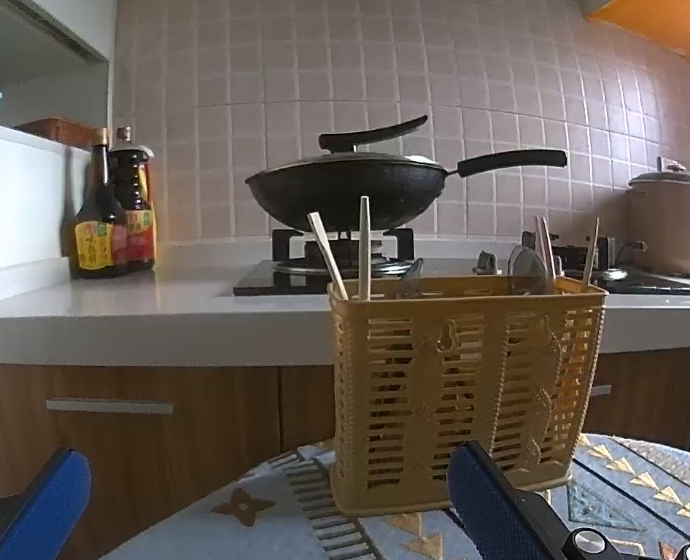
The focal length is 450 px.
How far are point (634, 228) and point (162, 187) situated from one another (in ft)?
3.794

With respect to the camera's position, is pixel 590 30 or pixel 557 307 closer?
pixel 557 307

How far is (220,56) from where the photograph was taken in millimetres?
903

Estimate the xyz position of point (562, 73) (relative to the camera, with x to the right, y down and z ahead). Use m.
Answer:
(0.587, -0.544, 0.991)

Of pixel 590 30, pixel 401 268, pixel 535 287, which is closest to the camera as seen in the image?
pixel 535 287

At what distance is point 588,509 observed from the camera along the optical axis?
25.3cm

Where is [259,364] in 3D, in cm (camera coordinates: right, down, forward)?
(-7.5, 7.4, 38.8)

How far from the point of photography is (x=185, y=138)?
0.917m

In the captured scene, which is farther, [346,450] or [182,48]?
[182,48]

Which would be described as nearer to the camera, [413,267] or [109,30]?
[413,267]

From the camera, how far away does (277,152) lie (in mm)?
944

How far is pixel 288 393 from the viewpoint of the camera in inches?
16.25

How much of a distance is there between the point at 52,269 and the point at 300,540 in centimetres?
62.5

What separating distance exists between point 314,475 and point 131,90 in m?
0.942

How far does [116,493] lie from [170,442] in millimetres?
100

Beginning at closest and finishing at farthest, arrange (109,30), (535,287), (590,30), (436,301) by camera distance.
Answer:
(436,301)
(535,287)
(109,30)
(590,30)

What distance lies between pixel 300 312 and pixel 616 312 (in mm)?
335

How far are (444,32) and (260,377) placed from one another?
938 mm

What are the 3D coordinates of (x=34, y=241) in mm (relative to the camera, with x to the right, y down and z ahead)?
(-484, -73, 587)

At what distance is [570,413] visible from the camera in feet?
0.915

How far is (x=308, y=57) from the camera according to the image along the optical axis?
3.038 ft

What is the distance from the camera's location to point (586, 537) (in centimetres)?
6.5

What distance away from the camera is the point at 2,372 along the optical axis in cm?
36.9
